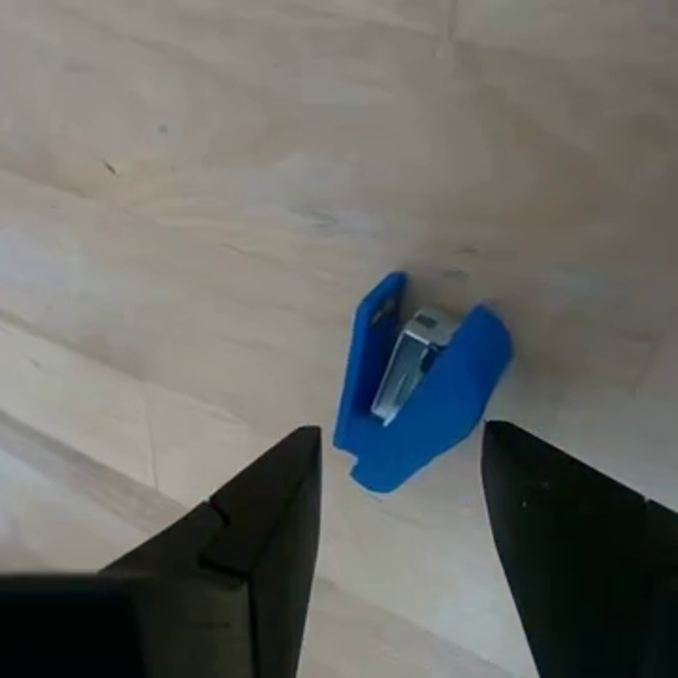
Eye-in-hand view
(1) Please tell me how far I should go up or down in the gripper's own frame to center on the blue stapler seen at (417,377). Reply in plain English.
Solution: About 0.012 m up.
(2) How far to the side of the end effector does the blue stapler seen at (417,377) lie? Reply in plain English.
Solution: 0.003 m right, roughly.
